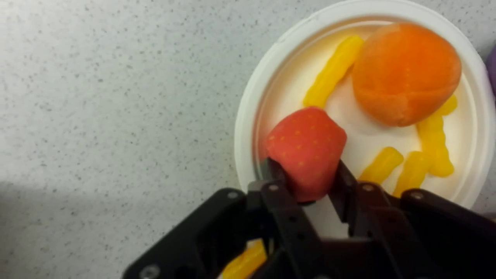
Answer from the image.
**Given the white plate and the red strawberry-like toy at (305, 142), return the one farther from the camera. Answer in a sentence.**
From the camera's viewpoint, the farther of the white plate and the red strawberry-like toy at (305, 142) is the white plate.

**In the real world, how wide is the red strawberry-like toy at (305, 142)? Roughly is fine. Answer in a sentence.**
Measured across, the red strawberry-like toy at (305, 142) comes to 4 cm.

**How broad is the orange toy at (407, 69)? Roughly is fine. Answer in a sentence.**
The width of the orange toy at (407, 69) is 5 cm.

